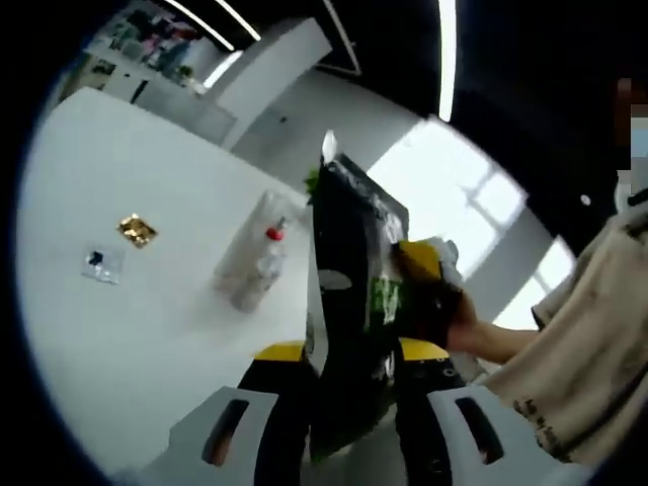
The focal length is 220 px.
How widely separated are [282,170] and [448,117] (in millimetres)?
2299

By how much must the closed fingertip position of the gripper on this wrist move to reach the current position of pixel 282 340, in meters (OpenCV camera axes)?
(-0.104, 0.106, 0.210)

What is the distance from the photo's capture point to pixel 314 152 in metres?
2.683

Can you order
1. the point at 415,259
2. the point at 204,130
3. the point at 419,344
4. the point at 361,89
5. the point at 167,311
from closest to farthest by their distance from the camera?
1. the point at 419,344
2. the point at 415,259
3. the point at 167,311
4. the point at 204,130
5. the point at 361,89

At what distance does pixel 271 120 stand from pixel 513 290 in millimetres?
4188

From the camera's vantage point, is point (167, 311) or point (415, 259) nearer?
point (415, 259)

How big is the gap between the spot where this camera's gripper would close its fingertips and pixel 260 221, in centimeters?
21.4

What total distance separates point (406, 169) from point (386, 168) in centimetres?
25.1

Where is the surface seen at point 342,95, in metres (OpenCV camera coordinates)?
(-0.039, -2.289, 2.619)

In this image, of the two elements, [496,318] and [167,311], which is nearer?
[167,311]

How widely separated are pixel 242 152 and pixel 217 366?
3518mm

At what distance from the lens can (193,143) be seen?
691 millimetres

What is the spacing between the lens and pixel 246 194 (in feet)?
2.461

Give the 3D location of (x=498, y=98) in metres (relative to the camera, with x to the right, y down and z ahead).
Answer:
(1.740, -1.707, 1.504)

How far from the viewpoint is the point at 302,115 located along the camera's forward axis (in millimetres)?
2722

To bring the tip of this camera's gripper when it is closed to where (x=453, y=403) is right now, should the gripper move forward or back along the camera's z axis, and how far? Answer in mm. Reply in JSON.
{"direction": "back", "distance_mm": 75}

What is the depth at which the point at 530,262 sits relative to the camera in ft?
6.518

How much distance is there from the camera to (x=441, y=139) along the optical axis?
2.328 meters

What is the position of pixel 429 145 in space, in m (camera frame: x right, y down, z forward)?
(1.078, -1.325, 2.369)

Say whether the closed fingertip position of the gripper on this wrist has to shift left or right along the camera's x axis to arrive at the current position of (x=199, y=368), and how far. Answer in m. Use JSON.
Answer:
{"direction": "left", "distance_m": 0.167}

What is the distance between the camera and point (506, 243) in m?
2.092

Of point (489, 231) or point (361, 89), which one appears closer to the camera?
point (489, 231)

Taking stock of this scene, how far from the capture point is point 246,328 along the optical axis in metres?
0.294

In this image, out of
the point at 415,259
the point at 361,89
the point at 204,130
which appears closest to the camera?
the point at 415,259

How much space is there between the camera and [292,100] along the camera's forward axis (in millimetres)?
2763

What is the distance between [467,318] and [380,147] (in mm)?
2674

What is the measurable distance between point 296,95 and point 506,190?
339.7 centimetres
